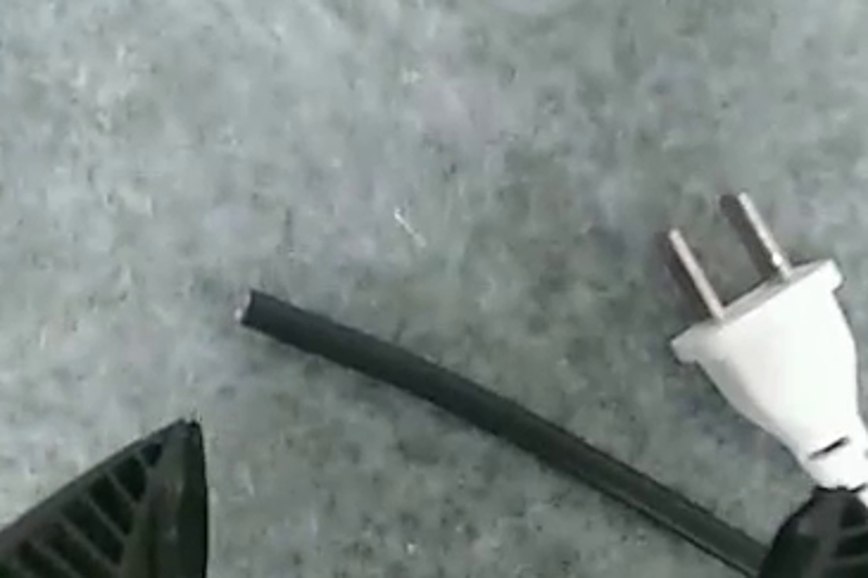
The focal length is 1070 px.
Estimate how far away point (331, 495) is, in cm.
15.7
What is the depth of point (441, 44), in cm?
16.7
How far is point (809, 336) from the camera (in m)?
0.155
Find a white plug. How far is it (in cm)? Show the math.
Position in the image: (776, 348)
Edges: (747, 417), (842, 314)
Span in the image = √((842 − 747)² + (417 − 314)²) = 140 px
Real span ≈ 2.0 cm
Depth = focal length × real span ÷ span in the image = 1070 × 2.0 ÷ 140 = 15.3 cm
